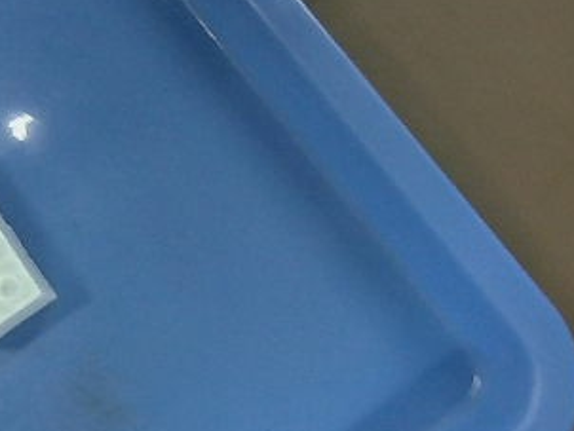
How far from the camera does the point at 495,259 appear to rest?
273 millimetres

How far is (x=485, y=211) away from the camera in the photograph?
0.31m

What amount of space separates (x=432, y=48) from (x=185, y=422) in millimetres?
155

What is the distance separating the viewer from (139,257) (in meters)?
0.31

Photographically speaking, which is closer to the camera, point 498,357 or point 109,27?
point 498,357

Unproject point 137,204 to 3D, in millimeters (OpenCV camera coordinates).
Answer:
(-53, -4, 309)

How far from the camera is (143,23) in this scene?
0.32m

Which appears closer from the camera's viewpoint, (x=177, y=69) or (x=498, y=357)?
(x=498, y=357)

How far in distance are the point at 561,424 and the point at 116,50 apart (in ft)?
0.63

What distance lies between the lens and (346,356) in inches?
11.80

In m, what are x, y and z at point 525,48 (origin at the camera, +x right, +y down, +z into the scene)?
(0.081, -0.057, 0.316)

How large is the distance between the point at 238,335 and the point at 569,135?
0.13 m

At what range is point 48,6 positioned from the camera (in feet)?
1.05

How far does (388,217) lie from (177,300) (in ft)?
0.25

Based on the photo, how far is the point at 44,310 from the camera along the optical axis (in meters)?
0.30

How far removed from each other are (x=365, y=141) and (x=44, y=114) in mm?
118

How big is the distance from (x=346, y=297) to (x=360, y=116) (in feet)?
0.21

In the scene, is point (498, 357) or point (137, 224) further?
point (137, 224)

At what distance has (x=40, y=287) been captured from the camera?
0.29 meters

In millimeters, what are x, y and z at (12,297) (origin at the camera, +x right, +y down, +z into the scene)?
(-91, 27, 286)

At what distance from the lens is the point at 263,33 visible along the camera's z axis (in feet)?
0.95
